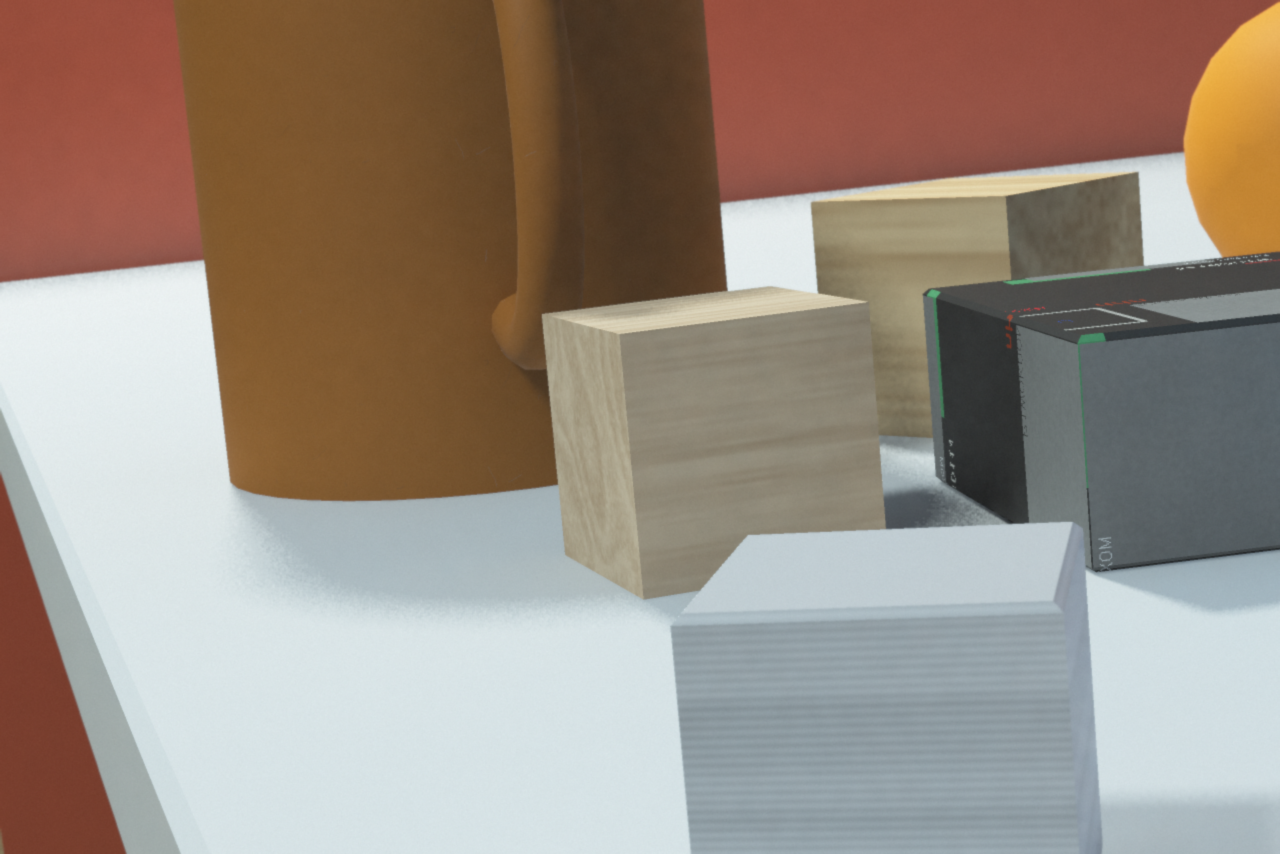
the cube at column 710, row 429 or the point at column 164, row 850 farther away:
the cube at column 710, row 429
the point at column 1014, row 805 vs the point at column 517, row 711 closest:
the point at column 1014, row 805
Distance (the point at column 1014, row 608, the cube at column 710, row 429):
0.137m
deeper object, the point at column 1014, row 608 vs the point at column 961, row 52:
the point at column 961, row 52
the point at column 1103, row 694 vs the point at column 80, row 33 nearer:
the point at column 1103, row 694
